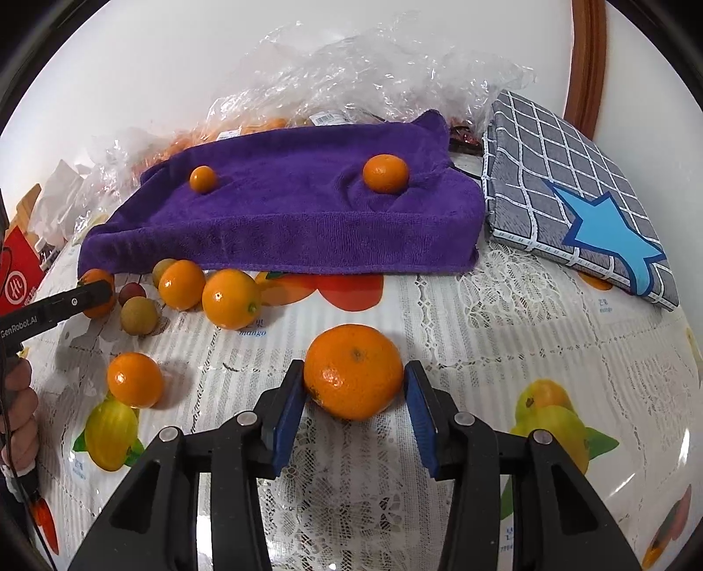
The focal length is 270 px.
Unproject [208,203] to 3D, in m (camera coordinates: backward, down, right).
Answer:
(-0.234, -0.097, -0.152)

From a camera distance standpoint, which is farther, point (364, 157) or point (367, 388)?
point (364, 157)

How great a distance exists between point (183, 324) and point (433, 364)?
0.153 m

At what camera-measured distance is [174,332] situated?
145 mm

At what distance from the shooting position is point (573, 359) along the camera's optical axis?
121 millimetres

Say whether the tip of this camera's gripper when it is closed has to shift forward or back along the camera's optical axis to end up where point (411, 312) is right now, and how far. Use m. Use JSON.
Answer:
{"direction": "forward", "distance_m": 0.020}

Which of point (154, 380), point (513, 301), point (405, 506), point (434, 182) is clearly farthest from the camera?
point (434, 182)

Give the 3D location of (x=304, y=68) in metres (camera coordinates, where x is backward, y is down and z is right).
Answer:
(-0.304, -0.360, -0.082)

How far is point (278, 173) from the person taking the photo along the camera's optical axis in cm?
26.4

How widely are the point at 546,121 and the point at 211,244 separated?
43.1cm

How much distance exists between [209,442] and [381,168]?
0.709 ft

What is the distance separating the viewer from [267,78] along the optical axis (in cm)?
31.1

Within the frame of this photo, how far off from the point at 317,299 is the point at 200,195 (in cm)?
20.9

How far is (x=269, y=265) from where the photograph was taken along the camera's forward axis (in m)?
0.166

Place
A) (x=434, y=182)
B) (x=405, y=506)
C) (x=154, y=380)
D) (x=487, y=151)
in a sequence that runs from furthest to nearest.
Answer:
(x=487, y=151), (x=434, y=182), (x=154, y=380), (x=405, y=506)

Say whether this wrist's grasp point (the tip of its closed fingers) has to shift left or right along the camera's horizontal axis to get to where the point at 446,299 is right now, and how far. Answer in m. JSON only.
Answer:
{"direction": "right", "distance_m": 0.051}

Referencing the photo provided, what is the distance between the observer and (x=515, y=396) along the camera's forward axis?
114 mm

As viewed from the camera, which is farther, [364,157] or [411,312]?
[364,157]

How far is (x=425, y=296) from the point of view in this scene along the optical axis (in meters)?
0.154

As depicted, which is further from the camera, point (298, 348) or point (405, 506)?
point (298, 348)

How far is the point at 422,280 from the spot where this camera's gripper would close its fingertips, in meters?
0.069

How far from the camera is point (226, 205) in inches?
8.97

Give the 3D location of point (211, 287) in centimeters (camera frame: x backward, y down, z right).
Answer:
(-13.2, -0.6, -7.9)

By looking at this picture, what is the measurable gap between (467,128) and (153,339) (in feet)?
1.348

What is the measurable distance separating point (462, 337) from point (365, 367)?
0.217ft

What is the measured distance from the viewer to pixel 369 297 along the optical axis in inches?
6.11

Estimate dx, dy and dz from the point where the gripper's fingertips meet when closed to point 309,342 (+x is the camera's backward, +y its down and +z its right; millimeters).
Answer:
(-10, -13, -26)
